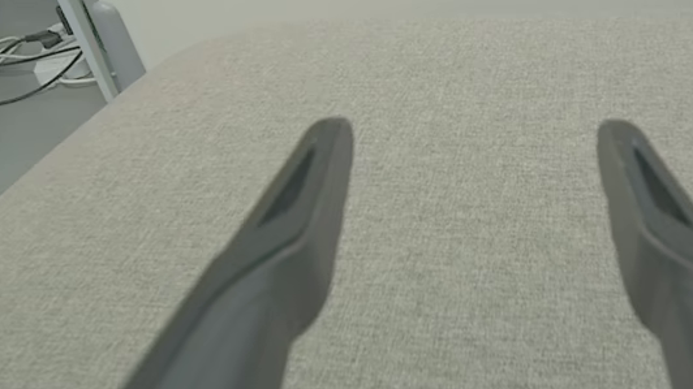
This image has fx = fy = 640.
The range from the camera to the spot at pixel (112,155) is 39 cm.
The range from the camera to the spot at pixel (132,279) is 30 cm.
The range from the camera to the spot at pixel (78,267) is 31 cm.
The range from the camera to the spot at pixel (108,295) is 29 cm.
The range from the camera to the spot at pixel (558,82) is 33 cm.
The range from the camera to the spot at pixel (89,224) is 34 cm.
